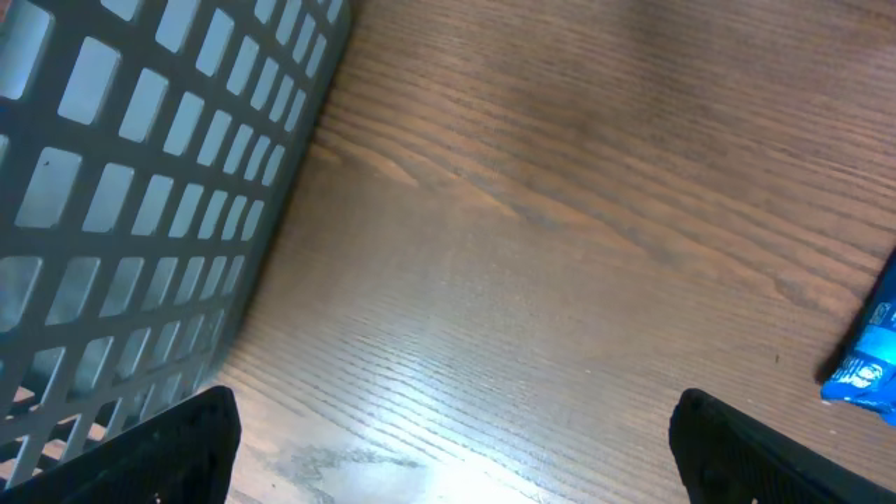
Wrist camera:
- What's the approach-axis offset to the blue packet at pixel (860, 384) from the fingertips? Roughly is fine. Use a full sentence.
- The approach depth from the fingertips to the blue packet at pixel (860, 384) is about 5 inches.
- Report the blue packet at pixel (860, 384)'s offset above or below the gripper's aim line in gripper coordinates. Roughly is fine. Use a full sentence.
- In gripper coordinates, the vertical correction needed to align with the blue packet at pixel (860, 384) is 4 inches down.
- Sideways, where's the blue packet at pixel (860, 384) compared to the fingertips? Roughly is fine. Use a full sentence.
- The arm's lateral step to align the jaws with the blue packet at pixel (860, 384) is 10 inches to the right.
